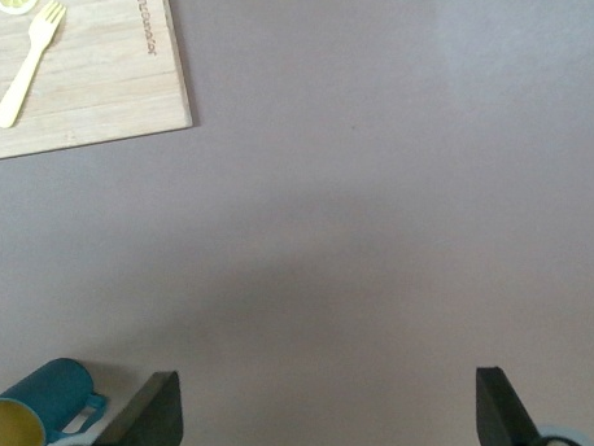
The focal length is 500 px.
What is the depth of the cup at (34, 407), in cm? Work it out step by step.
Real size ≈ 7.9 cm
Endpoints: (17, 382), (56, 440)
Apparent size = √((56 − 17)² + (440 − 382)²) = 70 px
Distance from the camera = focal length × real size ÷ apparent size = 500 × 7.9 ÷ 70 = 56.4 cm
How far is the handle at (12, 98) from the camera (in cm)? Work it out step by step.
Real size ≈ 9.8 cm
Endpoints: (1, 126), (34, 48)
Apparent size = √((34 − 1)² + (126 − 48)²) = 85 px
Distance from the camera = focal length × real size ÷ apparent size = 500 × 9.8 ÷ 85 = 57.6 cm
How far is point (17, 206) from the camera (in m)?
0.619
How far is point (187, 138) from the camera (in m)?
0.589
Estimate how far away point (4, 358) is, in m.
0.657
